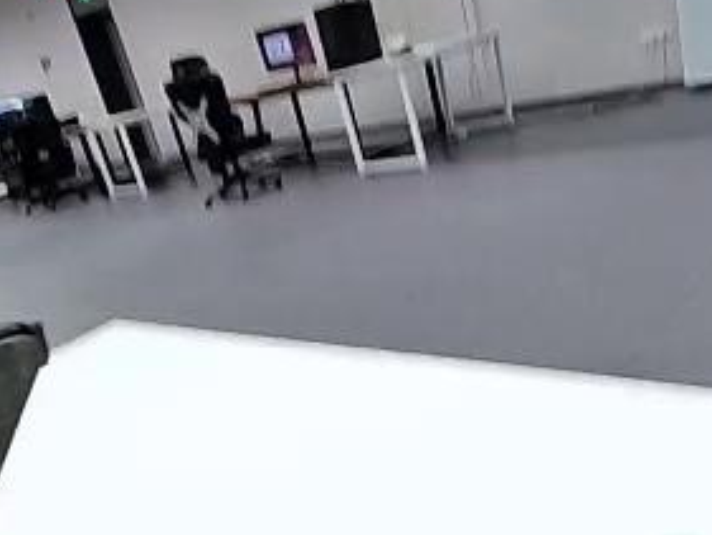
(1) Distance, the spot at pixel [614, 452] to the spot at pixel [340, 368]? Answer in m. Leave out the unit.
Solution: 0.242
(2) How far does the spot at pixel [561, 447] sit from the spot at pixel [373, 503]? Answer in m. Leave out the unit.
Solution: 0.104
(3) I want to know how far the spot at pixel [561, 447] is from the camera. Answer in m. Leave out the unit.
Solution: 0.400
